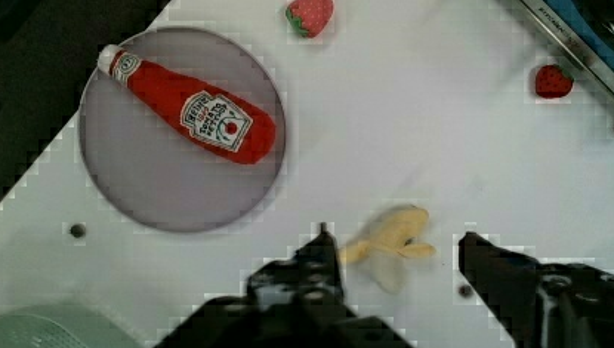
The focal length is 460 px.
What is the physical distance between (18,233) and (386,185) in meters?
0.467

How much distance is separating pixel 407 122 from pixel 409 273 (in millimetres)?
192

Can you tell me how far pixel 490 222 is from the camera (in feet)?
1.897

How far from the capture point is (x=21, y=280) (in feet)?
1.894

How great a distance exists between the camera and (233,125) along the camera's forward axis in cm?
52.4

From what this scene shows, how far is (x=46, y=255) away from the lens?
57.8cm

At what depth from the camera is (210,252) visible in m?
0.577

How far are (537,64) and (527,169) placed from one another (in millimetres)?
135

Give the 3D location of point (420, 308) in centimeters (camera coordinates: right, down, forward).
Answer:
(14.3, 16.9, 57.6)

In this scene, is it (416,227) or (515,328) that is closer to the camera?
(515,328)

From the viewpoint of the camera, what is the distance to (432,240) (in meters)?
0.578

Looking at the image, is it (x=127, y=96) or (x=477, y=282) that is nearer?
(x=477, y=282)

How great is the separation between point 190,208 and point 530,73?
46.3 centimetres

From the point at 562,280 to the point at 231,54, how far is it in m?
0.515

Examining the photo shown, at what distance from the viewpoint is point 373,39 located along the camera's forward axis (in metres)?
0.583

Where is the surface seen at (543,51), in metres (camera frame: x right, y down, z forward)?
(0.302, -0.157, 0.581)

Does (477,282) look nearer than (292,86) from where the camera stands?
Yes

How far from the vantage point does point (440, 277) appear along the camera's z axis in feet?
1.892

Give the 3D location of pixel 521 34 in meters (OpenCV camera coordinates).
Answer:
(0.273, -0.177, 0.580)

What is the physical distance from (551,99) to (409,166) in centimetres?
20.0

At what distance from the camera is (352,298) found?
57.7cm
